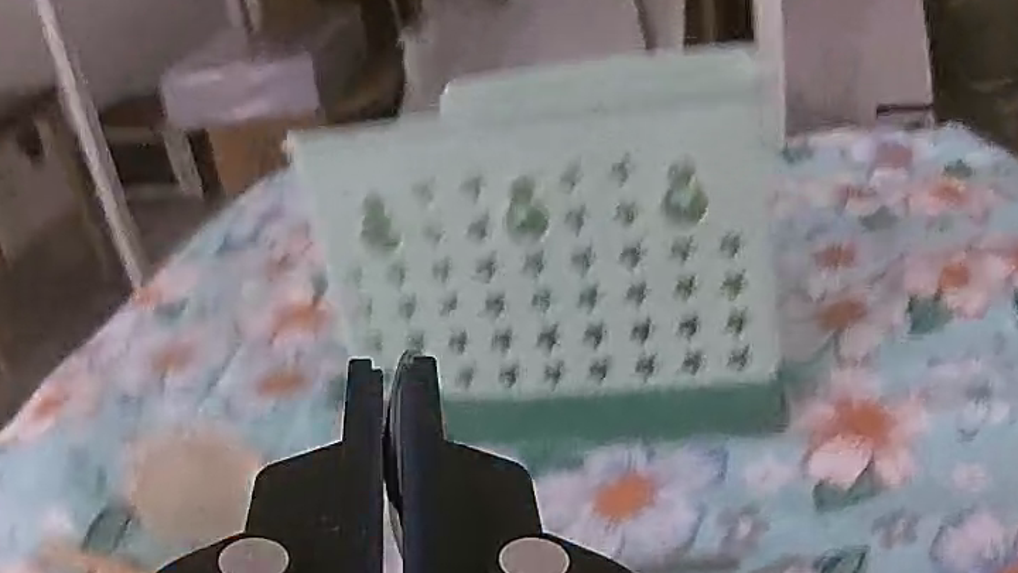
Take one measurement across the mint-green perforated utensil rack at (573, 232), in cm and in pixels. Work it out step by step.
Actual span ~ 17.3 cm
Edge pixels: (327, 272), (769, 236)
Span in pixels = sqrt((769 - 327)**2 + (272 - 236)**2) = 443 px
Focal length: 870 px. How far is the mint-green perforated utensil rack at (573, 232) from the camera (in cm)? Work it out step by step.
Depth = focal length * actual span / span in pixels = 870 * 17.3 / 443 = 34.0 cm
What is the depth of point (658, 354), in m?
0.319
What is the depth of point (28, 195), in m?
1.905
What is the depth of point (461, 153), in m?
0.319
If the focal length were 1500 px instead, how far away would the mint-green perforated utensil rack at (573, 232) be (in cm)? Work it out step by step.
Depth = focal length * actual span / span in pixels = 1500 * 17.3 / 443 = 58.6 cm
